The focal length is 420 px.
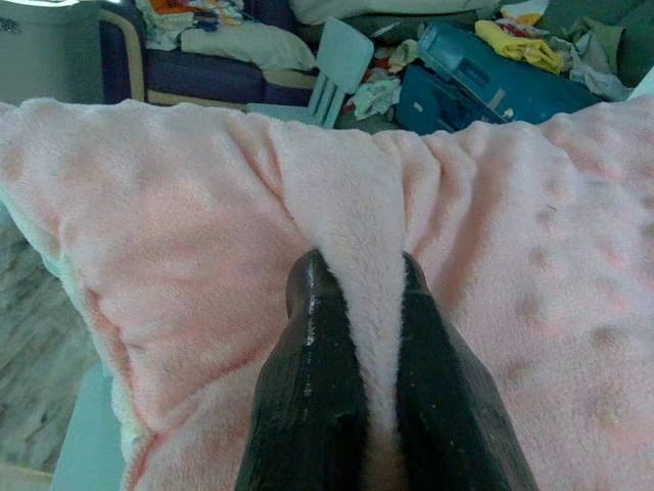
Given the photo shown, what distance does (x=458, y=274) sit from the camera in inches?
4.37

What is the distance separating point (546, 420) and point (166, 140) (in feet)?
0.398

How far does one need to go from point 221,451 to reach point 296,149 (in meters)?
0.081

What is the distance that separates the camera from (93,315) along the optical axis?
103 mm

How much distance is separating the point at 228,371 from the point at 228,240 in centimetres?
3.5

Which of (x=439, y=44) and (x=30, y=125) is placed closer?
(x=30, y=125)

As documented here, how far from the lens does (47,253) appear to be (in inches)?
4.39

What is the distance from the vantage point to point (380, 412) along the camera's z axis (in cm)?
6.1

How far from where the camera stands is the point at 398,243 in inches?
3.32

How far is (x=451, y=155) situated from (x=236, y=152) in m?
0.075

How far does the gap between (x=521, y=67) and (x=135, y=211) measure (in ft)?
3.419

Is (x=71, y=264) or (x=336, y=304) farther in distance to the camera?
(x=71, y=264)

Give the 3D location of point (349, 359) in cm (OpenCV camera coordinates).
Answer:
(0.3, 1.7, 6.1)

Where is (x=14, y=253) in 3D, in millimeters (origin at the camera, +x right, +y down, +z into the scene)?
(-858, 19, 1120)

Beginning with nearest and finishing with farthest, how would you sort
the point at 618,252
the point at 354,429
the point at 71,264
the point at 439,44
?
1. the point at 354,429
2. the point at 71,264
3. the point at 618,252
4. the point at 439,44

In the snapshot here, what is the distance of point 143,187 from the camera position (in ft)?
0.372

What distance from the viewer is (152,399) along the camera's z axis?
9.1 centimetres

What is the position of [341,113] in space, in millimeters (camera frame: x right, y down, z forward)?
(39, -463, 1445)

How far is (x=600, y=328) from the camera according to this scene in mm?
105

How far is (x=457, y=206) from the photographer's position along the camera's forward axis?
0.130m

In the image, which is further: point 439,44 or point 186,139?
point 439,44

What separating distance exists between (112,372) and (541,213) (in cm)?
13.0

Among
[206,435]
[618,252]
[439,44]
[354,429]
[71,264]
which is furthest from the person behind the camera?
[439,44]
